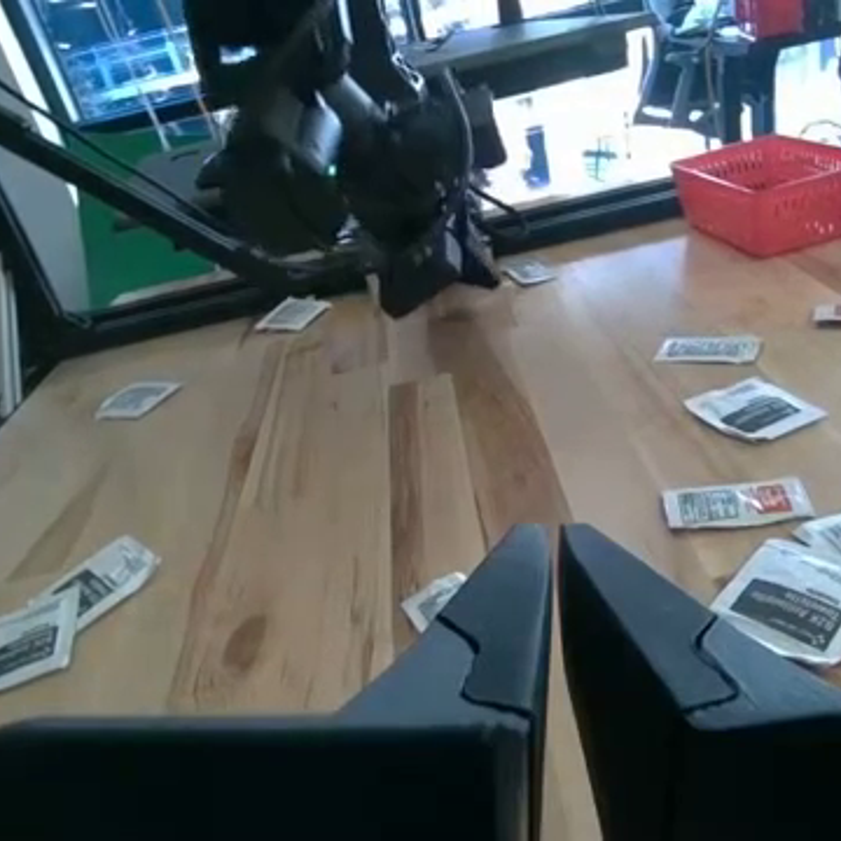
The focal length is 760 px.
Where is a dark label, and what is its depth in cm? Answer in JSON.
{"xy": [779, 606], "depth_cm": 28.3}
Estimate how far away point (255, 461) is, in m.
0.465
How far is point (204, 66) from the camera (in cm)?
39.7
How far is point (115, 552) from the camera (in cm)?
40.5
